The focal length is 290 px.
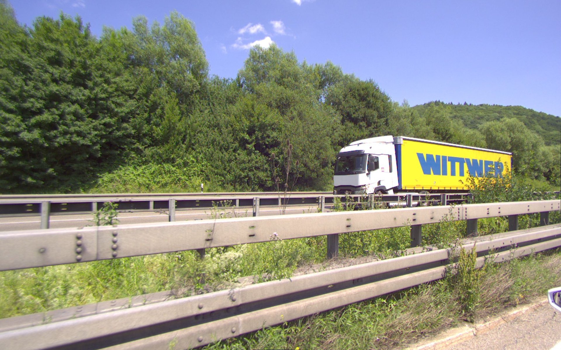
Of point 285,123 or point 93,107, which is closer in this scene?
point 93,107

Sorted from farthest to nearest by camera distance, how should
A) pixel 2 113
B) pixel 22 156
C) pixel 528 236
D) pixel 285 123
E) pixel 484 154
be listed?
1. pixel 285 123
2. pixel 484 154
3. pixel 22 156
4. pixel 2 113
5. pixel 528 236

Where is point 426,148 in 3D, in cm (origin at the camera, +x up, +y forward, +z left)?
(167, 1742, -873)

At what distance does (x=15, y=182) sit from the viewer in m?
18.0

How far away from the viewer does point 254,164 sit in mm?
26065

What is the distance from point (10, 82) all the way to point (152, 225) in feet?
50.0

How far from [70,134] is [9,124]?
3693 millimetres

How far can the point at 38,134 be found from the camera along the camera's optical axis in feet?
54.1

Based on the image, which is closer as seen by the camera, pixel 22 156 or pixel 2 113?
pixel 2 113

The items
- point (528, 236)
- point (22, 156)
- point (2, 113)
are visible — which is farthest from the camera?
point (22, 156)

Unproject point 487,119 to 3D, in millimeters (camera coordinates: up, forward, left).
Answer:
(10647, 54996, -39133)

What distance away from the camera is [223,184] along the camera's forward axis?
2420 cm

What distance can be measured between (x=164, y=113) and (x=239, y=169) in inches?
283

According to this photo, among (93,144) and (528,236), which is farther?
(93,144)

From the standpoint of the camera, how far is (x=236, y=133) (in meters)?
25.9

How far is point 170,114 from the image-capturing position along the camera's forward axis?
74.2 ft

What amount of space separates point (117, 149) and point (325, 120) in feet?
60.5

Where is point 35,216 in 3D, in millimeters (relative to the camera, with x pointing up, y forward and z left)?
(-427, 3216, 2766)

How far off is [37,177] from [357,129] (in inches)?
1118

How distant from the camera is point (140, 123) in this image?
21988 millimetres

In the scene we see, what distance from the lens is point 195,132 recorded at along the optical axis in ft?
84.5

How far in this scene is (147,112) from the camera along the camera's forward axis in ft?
77.8

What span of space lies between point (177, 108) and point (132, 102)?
3.62 meters
